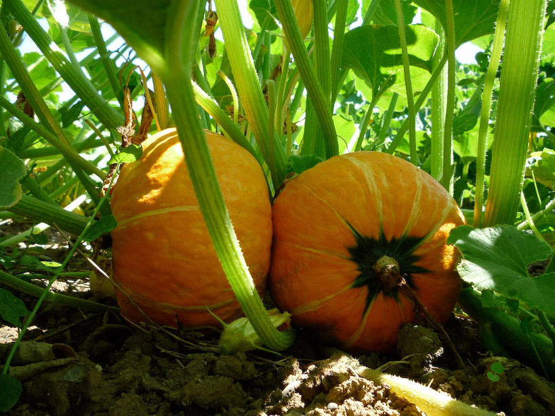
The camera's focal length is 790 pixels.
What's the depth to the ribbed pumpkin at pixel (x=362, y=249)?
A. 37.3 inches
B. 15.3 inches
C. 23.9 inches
A. 37.3 inches
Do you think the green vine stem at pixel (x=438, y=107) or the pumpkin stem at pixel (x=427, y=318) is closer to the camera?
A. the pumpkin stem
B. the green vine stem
A. the pumpkin stem
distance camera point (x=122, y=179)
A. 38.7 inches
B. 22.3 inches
A. 38.7 inches
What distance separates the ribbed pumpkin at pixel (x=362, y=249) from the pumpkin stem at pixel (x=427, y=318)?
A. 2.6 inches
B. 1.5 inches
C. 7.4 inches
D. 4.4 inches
D. 4.4 inches
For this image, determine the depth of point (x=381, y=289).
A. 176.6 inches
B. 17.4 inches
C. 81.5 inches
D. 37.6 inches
D. 37.6 inches
